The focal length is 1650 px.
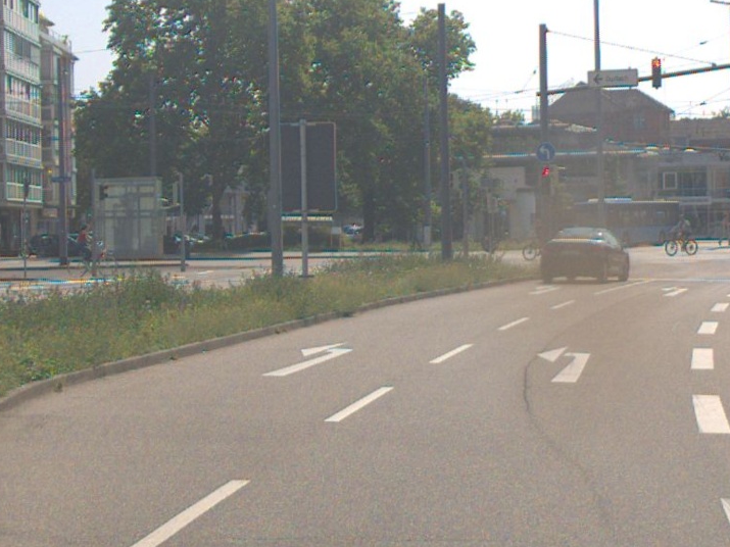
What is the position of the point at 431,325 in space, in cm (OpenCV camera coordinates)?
(102, 76, 2546)

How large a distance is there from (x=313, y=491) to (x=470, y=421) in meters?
3.68

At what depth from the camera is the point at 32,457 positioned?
11.0m

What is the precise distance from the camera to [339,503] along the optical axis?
933 centimetres

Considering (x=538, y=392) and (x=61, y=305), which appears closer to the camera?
(x=538, y=392)

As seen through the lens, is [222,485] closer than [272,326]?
Yes

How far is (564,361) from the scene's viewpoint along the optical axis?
62.2ft

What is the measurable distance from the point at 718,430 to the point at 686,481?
2.70m

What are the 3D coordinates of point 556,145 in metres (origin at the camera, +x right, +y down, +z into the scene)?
(5.82, -3.69, 49.69)

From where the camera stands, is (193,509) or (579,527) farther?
(193,509)

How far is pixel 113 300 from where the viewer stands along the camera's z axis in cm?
2115

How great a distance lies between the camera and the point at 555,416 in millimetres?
13555

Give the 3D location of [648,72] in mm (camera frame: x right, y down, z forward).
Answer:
(8579, -5759, 49448)

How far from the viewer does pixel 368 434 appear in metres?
12.3

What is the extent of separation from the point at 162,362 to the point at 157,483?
854cm

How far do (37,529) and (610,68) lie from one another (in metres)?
42.7

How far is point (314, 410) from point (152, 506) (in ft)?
15.0

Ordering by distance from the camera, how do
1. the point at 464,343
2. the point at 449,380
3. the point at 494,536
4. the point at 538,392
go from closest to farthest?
1. the point at 494,536
2. the point at 538,392
3. the point at 449,380
4. the point at 464,343

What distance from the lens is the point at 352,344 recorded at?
21.5 metres

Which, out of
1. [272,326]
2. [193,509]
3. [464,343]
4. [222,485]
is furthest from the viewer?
[272,326]

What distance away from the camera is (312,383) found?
16.3 metres

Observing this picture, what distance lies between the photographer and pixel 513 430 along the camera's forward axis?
12.5 meters

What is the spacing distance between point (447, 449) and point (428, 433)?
35.5 inches
